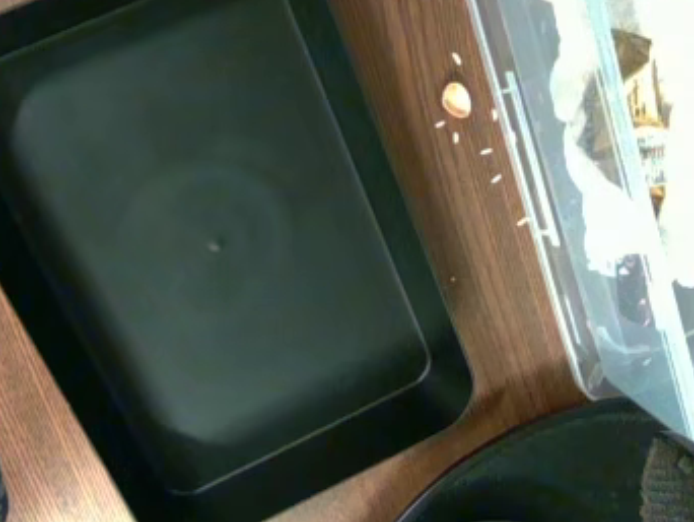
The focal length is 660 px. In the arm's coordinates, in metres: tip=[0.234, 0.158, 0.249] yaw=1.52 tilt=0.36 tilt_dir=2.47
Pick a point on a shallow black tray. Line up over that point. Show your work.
Shallow black tray: pixel (139, 116)
Spot straight below the gripper: (221, 226)
Error right in the picture ~ -0.040 m
Error up in the picture ~ 0.056 m
Picture right, in the arm's axes = (cos(yaw), sin(yaw)) = (cos(1.52), sin(1.52)) = (0.051, 0.999)
Picture up, in the arm's axes = (-sin(yaw), cos(yaw)) = (-0.999, 0.051)
Move = error right * picture right + error up * picture up = -0.040 * (0.051, 0.999) + 0.056 * (-0.999, 0.051) = (-0.058, -0.037) m
New position = tip + move = (0.234, 0.158) + (-0.058, -0.037) = (0.176, 0.121) m
Length of the move = sqrt((-0.058)**2 + (-0.037)**2) = 0.069 m
Already lined up (within 0.02 m)? 0.069 >= 0.02, so no
